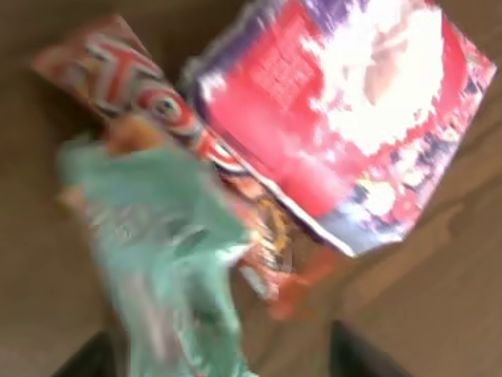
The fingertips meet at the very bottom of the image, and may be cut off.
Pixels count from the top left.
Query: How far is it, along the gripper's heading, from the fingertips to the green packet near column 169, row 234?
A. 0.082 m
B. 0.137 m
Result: A. 0.082 m
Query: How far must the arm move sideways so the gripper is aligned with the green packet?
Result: 0.017 m to the left.
